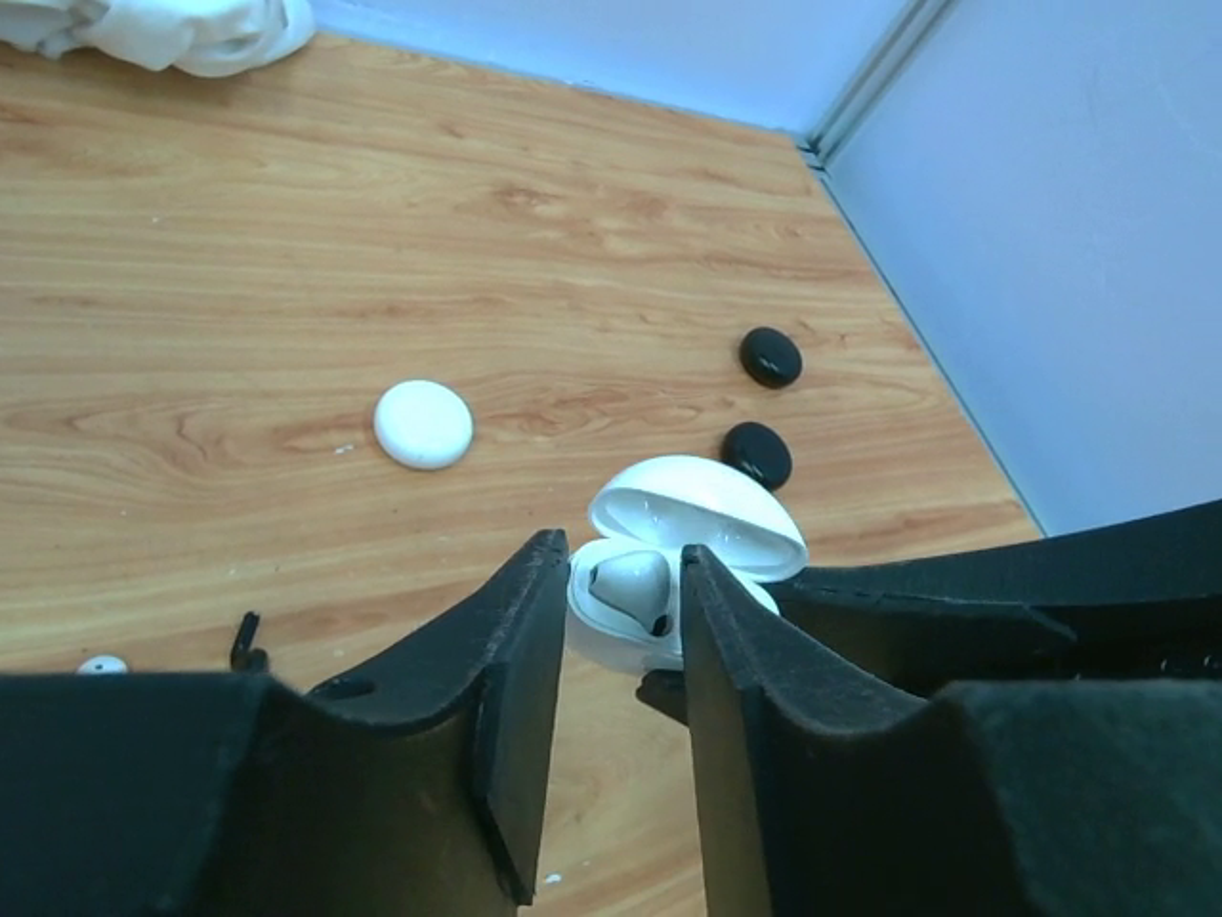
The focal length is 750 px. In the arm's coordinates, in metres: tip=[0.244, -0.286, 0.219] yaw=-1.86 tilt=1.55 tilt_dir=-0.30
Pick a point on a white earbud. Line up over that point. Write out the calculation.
White earbud: at (631, 583)
Where the gripper would land: (619, 558)
Offset right in the image ~ 0.002 m
Offset up in the image ~ -0.005 m
Image right, in the arm's axes = (cos(yaw), sin(yaw)) = (cos(-1.86), sin(-1.86)) = (-0.285, -0.958)
Image up, in the arm's axes = (-sin(yaw), cos(yaw)) = (0.958, -0.285)
Move = offset right * image right + offset up * image up = 0.002 * (-0.285, -0.958) + (-0.005) * (0.958, -0.285) = (-0.005, 0.000) m
Target = tip + move = (0.244, -0.286) + (-0.005, 0.000) = (0.239, -0.286) m
Distance to move = sqrt((-0.005)**2 + 0.000**2) = 0.005 m
Lined up before moving (within 0.02 m)? 0.005 < 0.02, so yes
